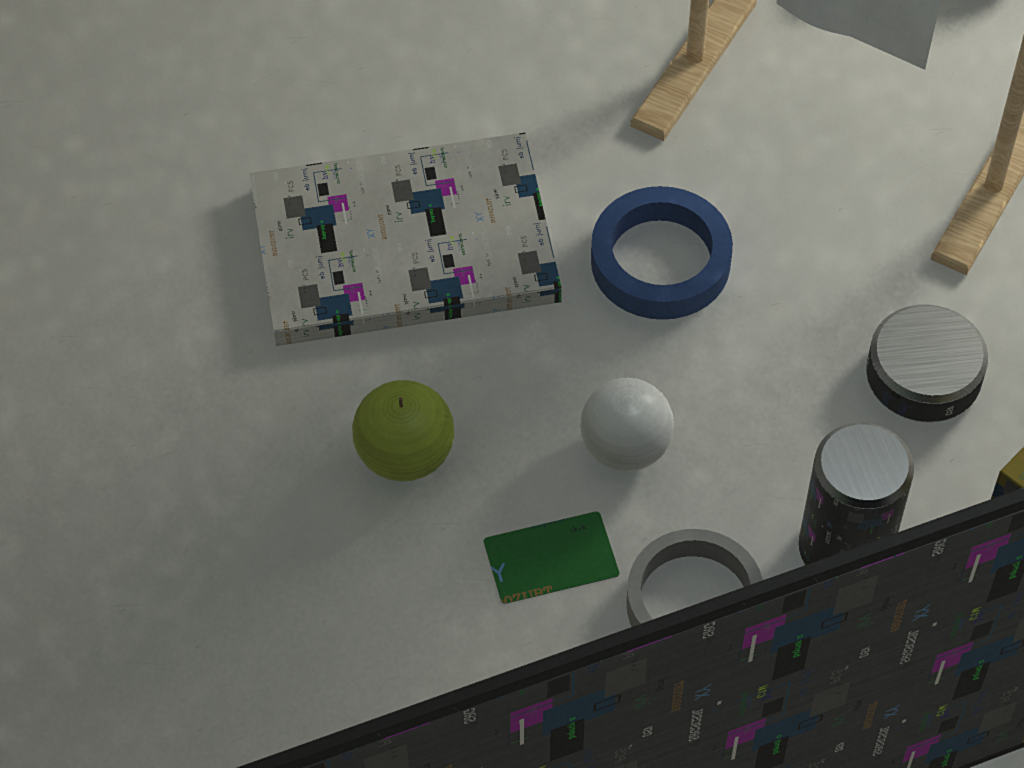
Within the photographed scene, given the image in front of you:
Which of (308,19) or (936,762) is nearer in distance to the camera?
(936,762)

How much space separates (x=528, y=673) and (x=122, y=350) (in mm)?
715

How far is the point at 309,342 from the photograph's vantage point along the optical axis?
1.82 meters

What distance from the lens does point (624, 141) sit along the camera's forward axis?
1.92m

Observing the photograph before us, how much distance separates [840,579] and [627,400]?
19.62 inches

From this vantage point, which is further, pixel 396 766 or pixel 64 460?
pixel 64 460

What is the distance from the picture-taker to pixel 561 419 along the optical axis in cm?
178.1

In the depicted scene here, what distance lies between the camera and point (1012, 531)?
126.0 centimetres

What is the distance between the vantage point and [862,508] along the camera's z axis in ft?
5.27

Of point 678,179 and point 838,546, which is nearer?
point 838,546

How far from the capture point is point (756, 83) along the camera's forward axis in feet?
6.38

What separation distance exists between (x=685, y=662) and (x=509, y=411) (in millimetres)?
566

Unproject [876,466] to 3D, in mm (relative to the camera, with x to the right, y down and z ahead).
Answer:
(241, 55, 1618)

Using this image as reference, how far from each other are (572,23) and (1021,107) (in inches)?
15.27

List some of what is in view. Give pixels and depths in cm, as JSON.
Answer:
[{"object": "can", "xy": [926, 363], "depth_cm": 176.3}]

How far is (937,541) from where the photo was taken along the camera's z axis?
4.048 ft

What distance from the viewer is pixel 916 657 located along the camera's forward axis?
135.6 centimetres

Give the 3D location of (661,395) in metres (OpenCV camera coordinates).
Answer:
(0.106, 0.008, 1.729)
